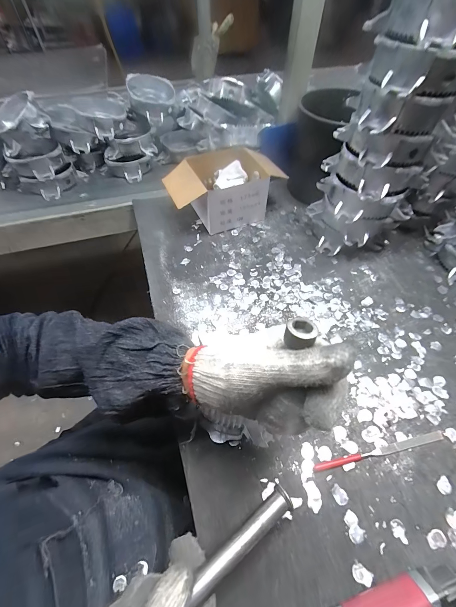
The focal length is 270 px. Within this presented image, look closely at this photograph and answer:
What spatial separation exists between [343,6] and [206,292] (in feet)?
1.917

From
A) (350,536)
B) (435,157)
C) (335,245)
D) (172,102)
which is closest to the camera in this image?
(350,536)

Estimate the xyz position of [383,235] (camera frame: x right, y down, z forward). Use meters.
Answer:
(0.329, -0.144, 0.563)

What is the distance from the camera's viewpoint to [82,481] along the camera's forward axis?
35.3 centimetres

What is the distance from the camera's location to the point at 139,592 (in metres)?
0.206

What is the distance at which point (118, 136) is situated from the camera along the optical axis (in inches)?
29.30

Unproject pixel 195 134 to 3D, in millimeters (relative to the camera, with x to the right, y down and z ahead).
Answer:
(-101, -516, 814)

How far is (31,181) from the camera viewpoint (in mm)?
675

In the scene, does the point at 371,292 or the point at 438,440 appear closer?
the point at 438,440

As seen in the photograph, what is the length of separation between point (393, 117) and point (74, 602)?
2.131 feet

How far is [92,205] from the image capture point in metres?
0.653

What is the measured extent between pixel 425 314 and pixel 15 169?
95.9 cm

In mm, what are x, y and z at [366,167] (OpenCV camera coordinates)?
(209, -205, 403)

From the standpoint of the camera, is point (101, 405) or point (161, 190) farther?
point (161, 190)

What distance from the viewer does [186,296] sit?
0.467 metres

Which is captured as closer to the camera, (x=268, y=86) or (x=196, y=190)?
(x=196, y=190)

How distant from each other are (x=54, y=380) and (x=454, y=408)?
49.4cm

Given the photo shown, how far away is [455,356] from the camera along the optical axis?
1.317ft

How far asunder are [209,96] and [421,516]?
94.4 cm

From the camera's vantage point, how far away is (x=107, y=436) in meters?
0.411

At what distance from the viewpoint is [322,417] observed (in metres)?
0.181

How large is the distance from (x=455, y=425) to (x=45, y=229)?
0.868m

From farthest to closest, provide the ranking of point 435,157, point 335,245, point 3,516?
point 335,245 → point 435,157 → point 3,516
